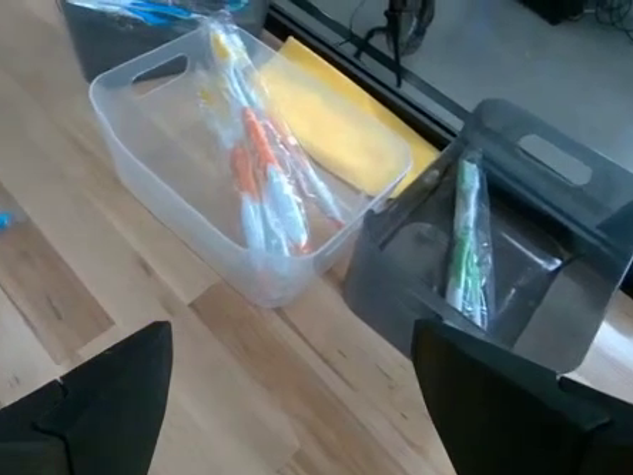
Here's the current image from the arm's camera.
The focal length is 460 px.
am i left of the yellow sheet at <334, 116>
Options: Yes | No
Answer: Yes
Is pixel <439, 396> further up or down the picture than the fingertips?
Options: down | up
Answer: down
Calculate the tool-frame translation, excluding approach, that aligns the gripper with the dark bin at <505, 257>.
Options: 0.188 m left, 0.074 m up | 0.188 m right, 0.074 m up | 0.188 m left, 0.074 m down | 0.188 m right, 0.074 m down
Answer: 0.188 m right, 0.074 m down
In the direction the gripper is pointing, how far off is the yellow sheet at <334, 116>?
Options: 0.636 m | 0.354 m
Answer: 0.354 m
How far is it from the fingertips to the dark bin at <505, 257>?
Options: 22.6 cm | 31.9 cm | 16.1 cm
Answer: 31.9 cm
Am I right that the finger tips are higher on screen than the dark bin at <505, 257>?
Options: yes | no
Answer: no
